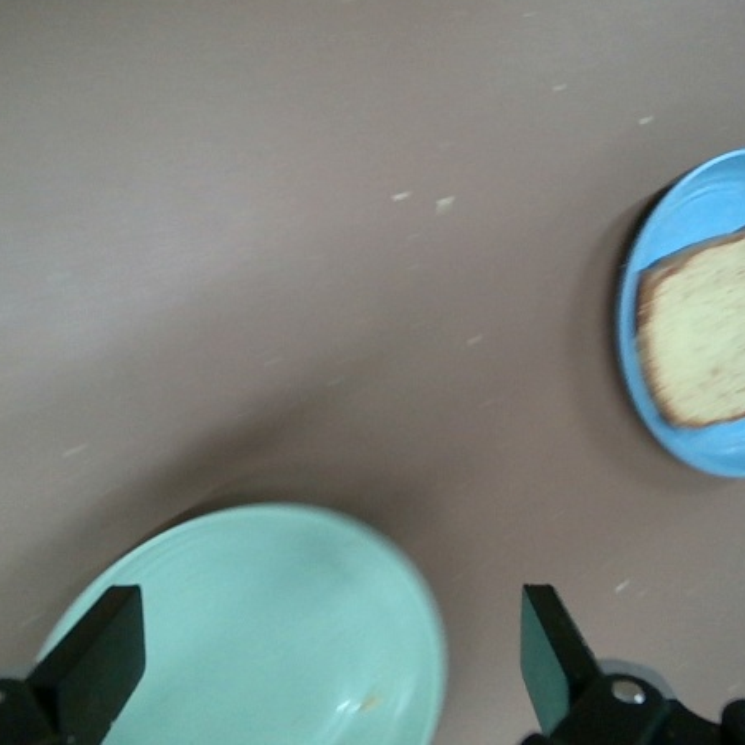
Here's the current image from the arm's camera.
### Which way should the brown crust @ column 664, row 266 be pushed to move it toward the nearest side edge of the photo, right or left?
Right.

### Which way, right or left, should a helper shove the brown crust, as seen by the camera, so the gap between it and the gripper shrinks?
Left.

